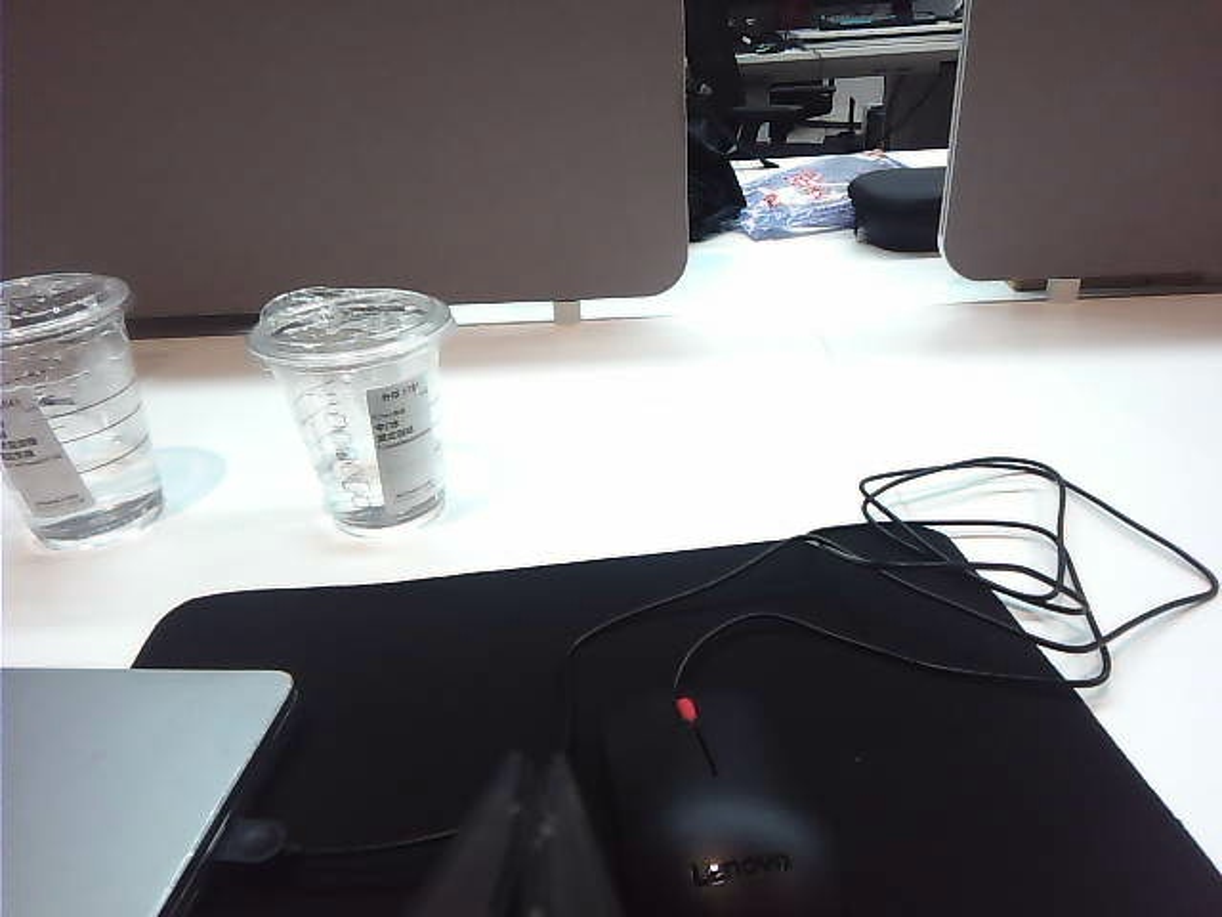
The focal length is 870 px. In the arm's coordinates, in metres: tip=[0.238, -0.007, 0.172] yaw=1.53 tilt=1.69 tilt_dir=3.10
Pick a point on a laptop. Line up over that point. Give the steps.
Laptop: at (128, 765)
Going straight down, the gripper lands: below the picture
Gap right in the picture ≈ -0.158 m
Gap up in the picture ≈ 0.138 m
Picture right, in the arm's axes = (cos(yaw), sin(yaw)) = (cos(1.53), sin(1.53)) = (0.041, 0.999)
Picture up, in the arm's axes = (-sin(yaw), cos(yaw)) = (-0.999, 0.041)
Move = gap right * picture right + gap up * picture up = -0.158 * (0.041, 0.999) + 0.138 * (-0.999, 0.041) = (-0.144, -0.152) m
Goal = tip + move = (0.238, -0.007) + (-0.144, -0.152) = (0.094, -0.159) m
Distance to move = sqrt((-0.144)^2 + (-0.152)^2) = 0.209 m
Already lined up (within 0.02 m)? 0.209 >= 0.02, so no
